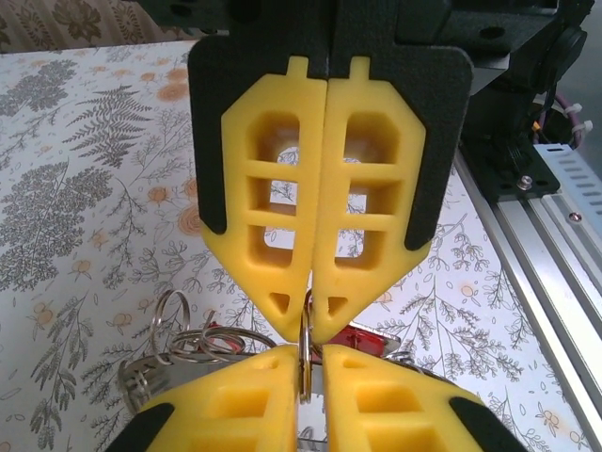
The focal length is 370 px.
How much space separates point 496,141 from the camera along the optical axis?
14.32 inches

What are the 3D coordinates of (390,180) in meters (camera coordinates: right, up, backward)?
(0.018, 0.010, -0.076)

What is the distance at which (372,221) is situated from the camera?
80 mm

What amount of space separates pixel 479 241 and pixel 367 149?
0.857 ft

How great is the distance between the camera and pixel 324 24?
68mm

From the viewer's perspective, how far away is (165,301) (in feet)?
0.929

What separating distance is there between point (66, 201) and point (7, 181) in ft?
0.258

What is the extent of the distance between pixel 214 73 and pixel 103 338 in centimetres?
26.7

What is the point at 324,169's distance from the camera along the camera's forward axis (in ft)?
0.251

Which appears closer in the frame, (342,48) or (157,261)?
(342,48)

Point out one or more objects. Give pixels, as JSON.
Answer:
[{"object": "keyring", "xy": [305, 365]}, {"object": "keys", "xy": [362, 337]}]

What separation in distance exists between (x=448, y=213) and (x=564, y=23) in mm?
167

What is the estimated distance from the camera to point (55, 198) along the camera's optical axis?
36.0cm

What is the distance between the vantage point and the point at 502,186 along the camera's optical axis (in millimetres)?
344

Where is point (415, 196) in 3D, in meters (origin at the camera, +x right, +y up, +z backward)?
(0.023, 0.006, -0.077)

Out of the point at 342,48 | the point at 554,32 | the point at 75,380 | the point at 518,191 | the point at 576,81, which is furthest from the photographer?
the point at 576,81

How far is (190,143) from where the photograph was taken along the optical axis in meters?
0.402

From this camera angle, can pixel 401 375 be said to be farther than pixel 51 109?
No
